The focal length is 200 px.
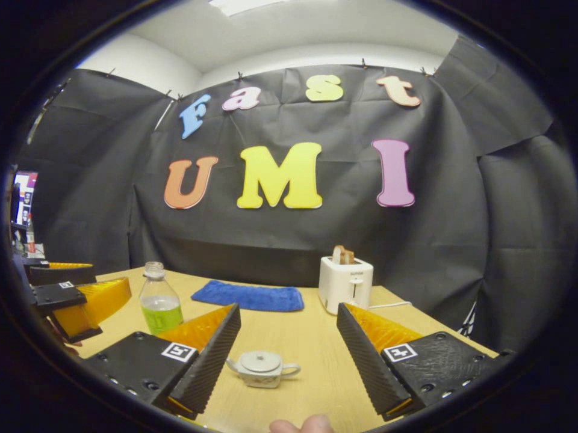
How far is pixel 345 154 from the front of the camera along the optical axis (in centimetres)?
72.6

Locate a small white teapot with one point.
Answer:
(263, 368)

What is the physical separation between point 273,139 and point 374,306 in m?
0.85

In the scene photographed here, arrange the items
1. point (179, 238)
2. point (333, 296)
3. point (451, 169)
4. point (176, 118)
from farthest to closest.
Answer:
point (176, 118) → point (179, 238) → point (451, 169) → point (333, 296)

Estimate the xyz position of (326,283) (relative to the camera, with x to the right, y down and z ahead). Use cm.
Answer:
(11.3, 23.0, 53.9)

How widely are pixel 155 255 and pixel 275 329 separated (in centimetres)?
84.1

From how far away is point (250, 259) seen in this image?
744 millimetres

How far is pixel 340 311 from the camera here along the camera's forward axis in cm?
13.3

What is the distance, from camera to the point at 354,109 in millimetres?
758

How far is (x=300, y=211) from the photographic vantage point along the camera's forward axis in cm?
73.8

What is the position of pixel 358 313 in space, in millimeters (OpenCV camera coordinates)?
(51, 81, 118)

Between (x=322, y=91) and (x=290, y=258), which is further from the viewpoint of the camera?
(x=322, y=91)

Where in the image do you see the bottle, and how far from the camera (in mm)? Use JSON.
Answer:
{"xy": [160, 299], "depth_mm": 193}

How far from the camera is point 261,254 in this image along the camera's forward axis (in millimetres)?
739

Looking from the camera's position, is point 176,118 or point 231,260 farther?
point 176,118

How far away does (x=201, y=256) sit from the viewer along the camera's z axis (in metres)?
0.78

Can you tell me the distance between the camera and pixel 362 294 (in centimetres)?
45.6

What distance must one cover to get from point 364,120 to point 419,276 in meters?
0.81

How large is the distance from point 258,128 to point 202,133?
0.35 metres
